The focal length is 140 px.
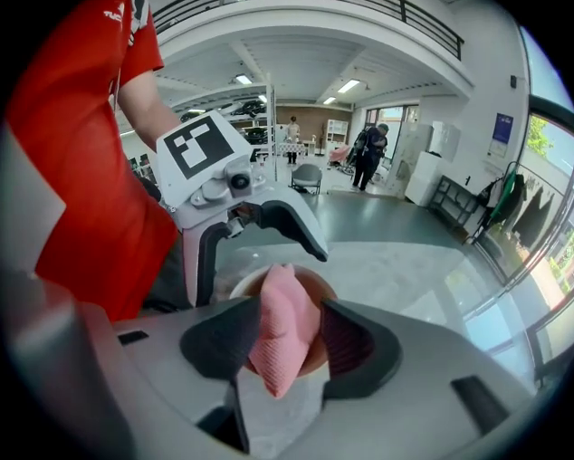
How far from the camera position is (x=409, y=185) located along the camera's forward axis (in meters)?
2.293

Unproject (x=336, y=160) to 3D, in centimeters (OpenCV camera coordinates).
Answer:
(188.5, -266.6, 474.7)

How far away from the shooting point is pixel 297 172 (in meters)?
1.918

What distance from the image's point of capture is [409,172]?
2308 mm

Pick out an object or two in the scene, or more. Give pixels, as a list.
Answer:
- pink cloth (279, 332)
- bowl (310, 282)

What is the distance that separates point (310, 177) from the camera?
6.445 feet

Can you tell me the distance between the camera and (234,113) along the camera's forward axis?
5.240 ft

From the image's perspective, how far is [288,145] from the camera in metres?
4.113

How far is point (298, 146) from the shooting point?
13.723 ft

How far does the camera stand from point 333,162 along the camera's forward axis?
15.785 ft
